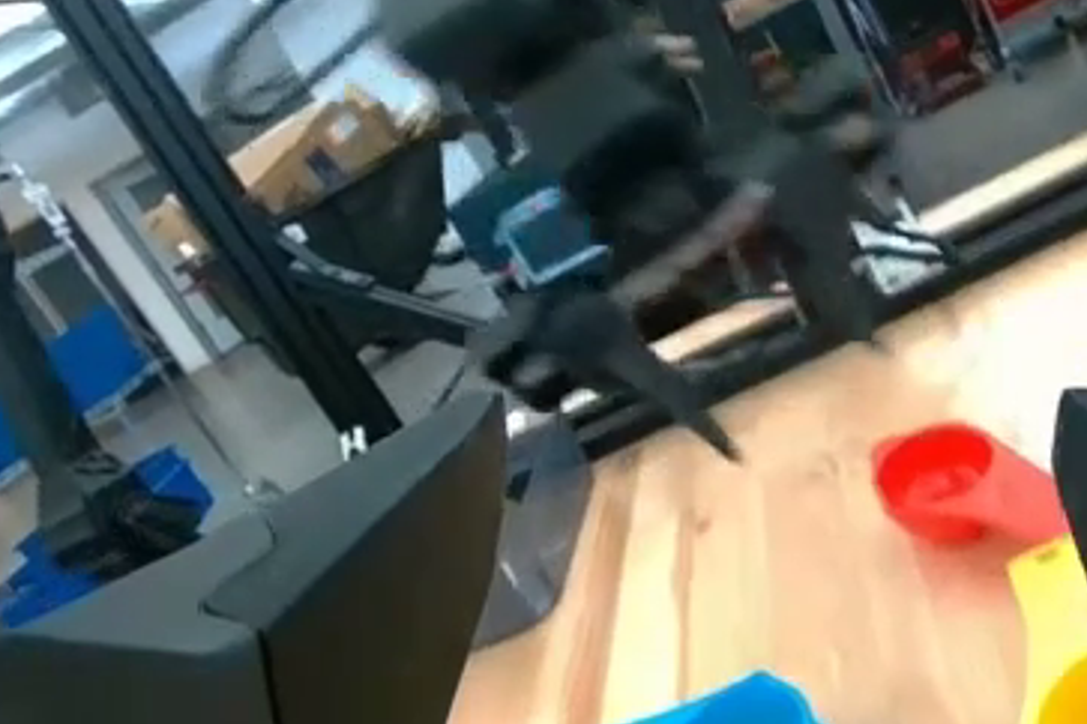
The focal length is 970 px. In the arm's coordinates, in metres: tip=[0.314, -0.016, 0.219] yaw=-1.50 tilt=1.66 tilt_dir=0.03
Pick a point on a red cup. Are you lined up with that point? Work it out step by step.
Red cup: pixel (941, 480)
Spot straight below the gripper: below the picture
Gap right in the picture ≈ 0.014 m
Gap up in the picture ≈ 0.316 m
Picture right, in the arm's axes = (cos(yaw), sin(yaw)) = (cos(-1.50), sin(-1.50)) = (0.071, -0.997)
Picture up, in the arm's axes = (-sin(yaw), cos(yaw)) = (0.997, 0.071)
Move = gap right × picture right + gap up × picture up = 0.014 × (0.071, -0.997) + 0.316 × (0.997, 0.071) = (0.316, 0.008) m
Goal = tip + move = (0.314, -0.016) + (0.316, 0.008) = (0.630, -0.008) m
Length of the move = √(0.316² + 0.008²) = 0.316 m
Lined up (within 0.02 m)? 0.316 ≥ 0.02, so no
